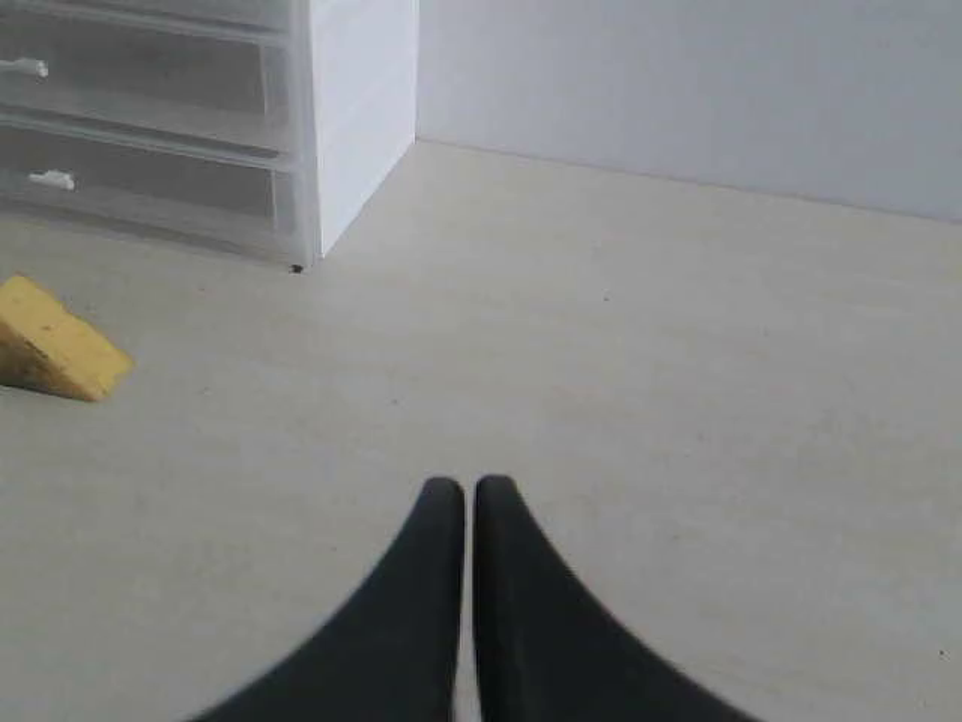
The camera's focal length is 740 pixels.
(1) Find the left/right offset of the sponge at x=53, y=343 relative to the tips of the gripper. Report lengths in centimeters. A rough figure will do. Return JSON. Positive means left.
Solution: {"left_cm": 21}
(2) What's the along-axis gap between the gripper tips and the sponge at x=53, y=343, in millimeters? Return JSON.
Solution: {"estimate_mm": 246}
